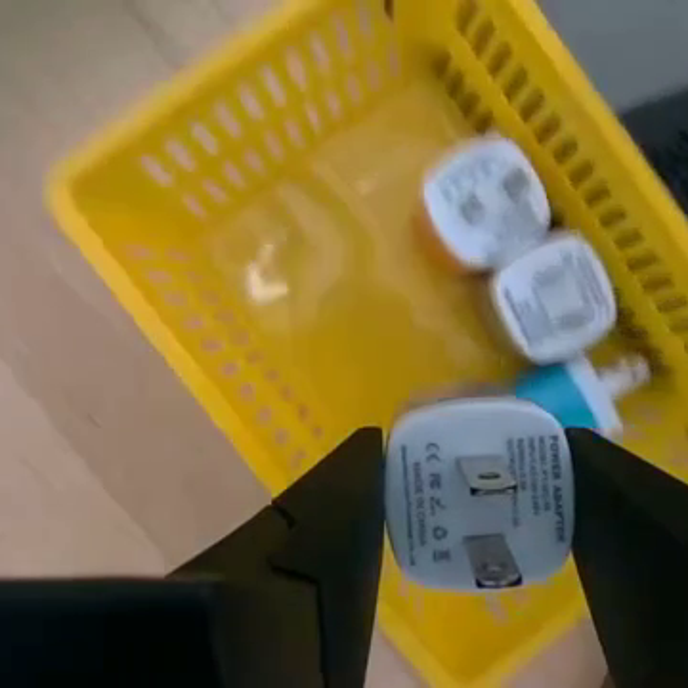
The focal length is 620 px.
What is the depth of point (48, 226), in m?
0.186
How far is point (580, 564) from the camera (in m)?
0.095
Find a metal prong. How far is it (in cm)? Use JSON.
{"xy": [495, 562], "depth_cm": 9.5}
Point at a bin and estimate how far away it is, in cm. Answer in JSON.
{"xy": [276, 249], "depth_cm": 19.1}
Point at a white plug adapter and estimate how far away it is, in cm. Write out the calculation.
Pixel: (478, 501)
Edges: (474, 397), (483, 590)
Size in pixels = sqrt((483 - 474)**2 + (590 - 397)**2) = 193 px
True size ~ 2.9 cm
Depth = focal length * true size / size in pixels = 620 * 2.9 / 193 = 9.3 cm
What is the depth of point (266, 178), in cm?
18.5
